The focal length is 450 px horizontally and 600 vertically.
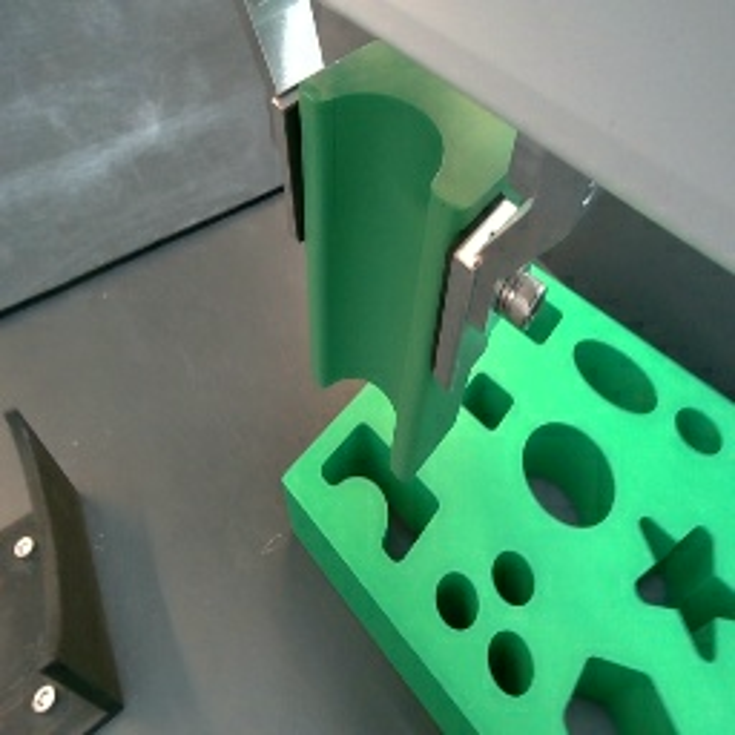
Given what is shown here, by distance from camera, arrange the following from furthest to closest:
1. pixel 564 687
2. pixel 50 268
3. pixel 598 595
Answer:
1. pixel 50 268
2. pixel 598 595
3. pixel 564 687

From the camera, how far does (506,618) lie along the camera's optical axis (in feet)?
0.724

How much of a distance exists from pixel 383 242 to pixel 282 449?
0.645 feet

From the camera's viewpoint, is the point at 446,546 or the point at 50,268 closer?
the point at 446,546

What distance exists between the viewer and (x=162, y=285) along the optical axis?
0.409 m

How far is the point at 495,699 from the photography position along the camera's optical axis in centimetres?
20.3

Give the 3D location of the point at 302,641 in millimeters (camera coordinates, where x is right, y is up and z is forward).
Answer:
(-33, -121, 262)

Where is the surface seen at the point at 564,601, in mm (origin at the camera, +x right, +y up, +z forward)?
(104, -89, 225)

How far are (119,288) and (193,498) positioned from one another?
0.190m

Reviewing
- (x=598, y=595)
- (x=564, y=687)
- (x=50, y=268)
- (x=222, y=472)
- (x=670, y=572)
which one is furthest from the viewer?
(x=50, y=268)

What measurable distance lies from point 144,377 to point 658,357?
0.380 meters

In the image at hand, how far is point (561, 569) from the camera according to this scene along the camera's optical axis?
233mm

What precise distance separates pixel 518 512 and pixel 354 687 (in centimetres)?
11.8

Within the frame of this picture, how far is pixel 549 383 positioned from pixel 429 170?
20.0 cm

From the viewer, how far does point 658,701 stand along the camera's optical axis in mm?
206

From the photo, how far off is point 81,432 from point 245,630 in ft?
0.571

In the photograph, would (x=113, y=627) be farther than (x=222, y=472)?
No

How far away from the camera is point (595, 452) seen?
27.3 centimetres

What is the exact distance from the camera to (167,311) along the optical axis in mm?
393

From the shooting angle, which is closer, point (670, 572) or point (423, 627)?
point (423, 627)

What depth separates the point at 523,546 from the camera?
239 mm

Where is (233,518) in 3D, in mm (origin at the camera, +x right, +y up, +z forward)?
(-84, -76, 299)

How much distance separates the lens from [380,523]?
0.245 m
